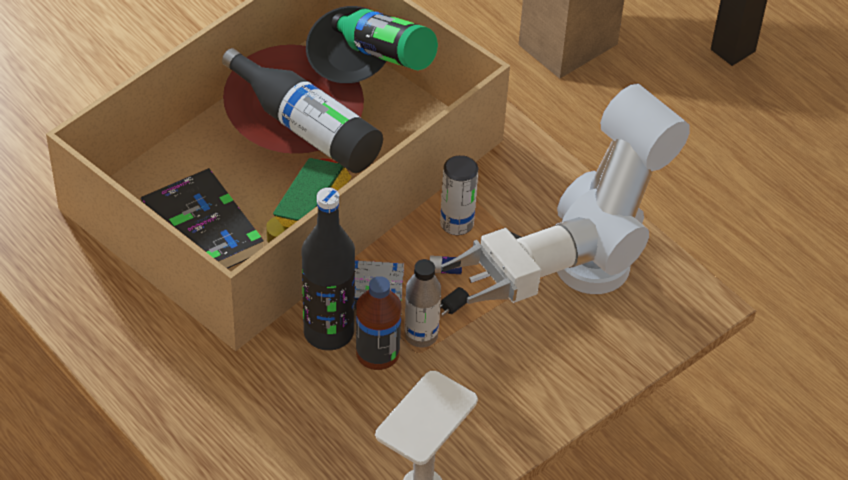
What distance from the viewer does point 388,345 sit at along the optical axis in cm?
278.3

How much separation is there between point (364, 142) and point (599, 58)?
1.656 m

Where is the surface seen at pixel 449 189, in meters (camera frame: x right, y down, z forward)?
(0.039, -0.077, 2.917)

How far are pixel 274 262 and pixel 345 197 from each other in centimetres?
14.9

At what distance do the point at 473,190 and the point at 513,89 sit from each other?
1475 mm

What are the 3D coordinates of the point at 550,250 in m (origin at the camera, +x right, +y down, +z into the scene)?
(0.180, 0.015, 2.732)

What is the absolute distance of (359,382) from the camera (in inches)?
110.48

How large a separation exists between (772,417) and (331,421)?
133.0cm

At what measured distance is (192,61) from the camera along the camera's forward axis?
3.044 meters

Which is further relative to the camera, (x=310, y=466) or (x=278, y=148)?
(x=278, y=148)

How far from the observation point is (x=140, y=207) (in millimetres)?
2786

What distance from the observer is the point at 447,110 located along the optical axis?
2.934 m

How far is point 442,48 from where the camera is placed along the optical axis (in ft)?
10.138

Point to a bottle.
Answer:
(388,38)

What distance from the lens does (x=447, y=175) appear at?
2.900 m

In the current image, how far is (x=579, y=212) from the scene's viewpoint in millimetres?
2782

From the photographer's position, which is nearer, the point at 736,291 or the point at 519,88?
the point at 736,291

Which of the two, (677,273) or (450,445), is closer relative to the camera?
(450,445)
